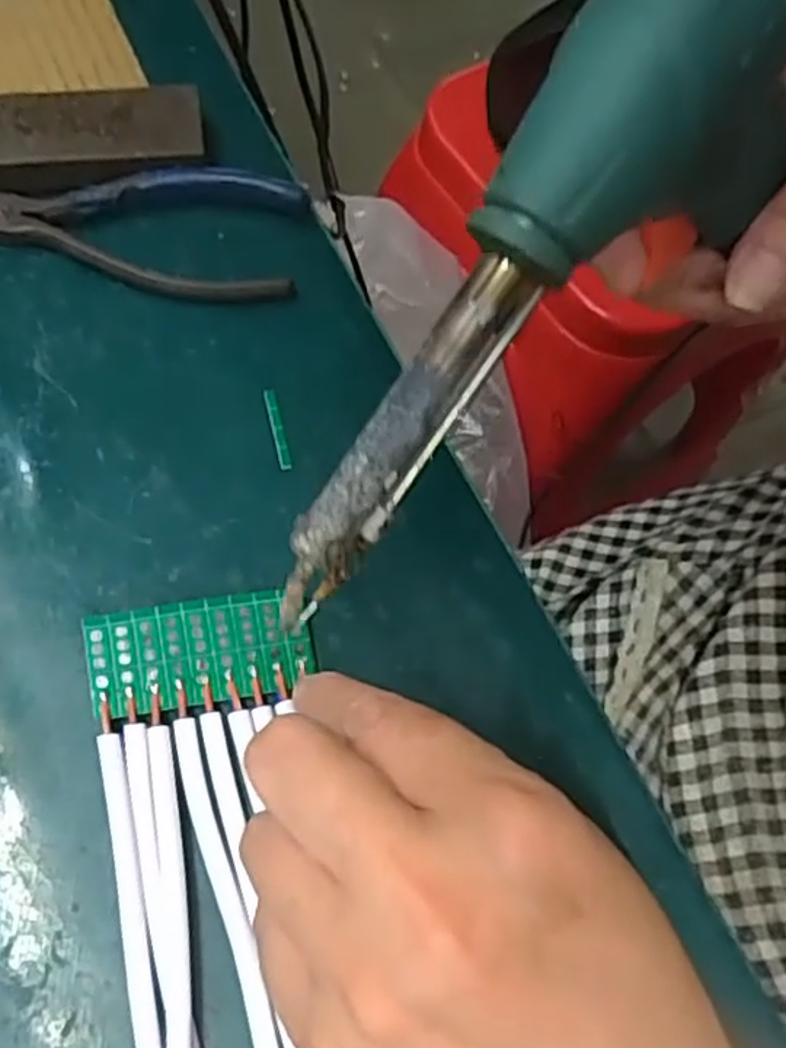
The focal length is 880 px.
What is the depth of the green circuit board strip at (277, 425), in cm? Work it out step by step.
Opposite edges: (267, 388), (288, 471)
Actual size: about 2.7 cm
Apparent size = sqrt((288 - 267)^2 + (471 - 388)^2) = 86 px
Depth = focal length * actual size / apparent size = 880 * 2.7 / 86 = 27.6 cm
